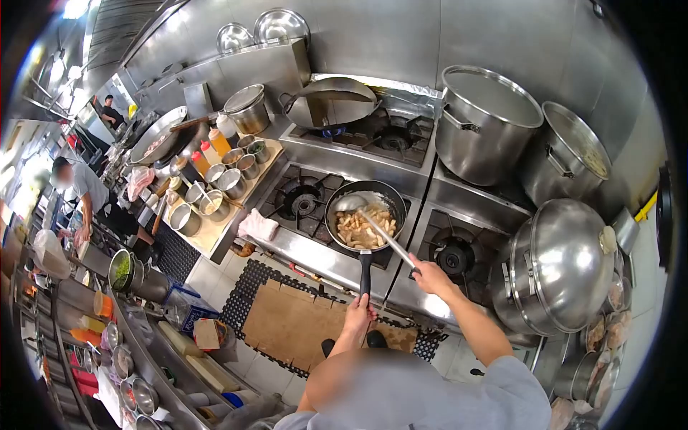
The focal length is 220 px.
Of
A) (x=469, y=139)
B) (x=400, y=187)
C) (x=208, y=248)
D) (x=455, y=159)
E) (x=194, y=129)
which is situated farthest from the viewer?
(x=194, y=129)

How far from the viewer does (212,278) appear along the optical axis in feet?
5.283

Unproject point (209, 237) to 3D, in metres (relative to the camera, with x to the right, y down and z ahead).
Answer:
(-0.541, 0.087, 0.842)

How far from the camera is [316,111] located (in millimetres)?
1184

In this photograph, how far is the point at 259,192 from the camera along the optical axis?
99.8 centimetres

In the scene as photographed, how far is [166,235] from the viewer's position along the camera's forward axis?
197.3 centimetres

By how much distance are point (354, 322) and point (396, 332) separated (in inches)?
35.77

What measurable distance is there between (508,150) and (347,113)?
2.883 ft

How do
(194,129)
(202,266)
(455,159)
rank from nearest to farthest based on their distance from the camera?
1. (455,159)
2. (194,129)
3. (202,266)

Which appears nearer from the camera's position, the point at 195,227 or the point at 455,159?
the point at 455,159

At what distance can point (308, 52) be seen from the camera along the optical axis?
90.6 centimetres

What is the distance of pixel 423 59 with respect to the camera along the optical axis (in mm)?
691

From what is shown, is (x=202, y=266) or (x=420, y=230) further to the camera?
(x=202, y=266)

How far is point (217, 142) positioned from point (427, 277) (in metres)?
1.093

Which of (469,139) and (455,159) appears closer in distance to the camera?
(469,139)

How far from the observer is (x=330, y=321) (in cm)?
130.2

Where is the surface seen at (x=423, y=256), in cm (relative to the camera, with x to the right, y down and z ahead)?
(31.7, 14.4, 75.2)

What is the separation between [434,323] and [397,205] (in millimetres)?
507

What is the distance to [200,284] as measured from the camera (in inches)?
63.24

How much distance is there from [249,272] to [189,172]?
95.9 centimetres

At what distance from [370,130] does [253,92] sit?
682 millimetres

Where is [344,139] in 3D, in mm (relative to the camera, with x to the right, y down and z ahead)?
(37, -323, 885)

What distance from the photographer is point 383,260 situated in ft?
2.546
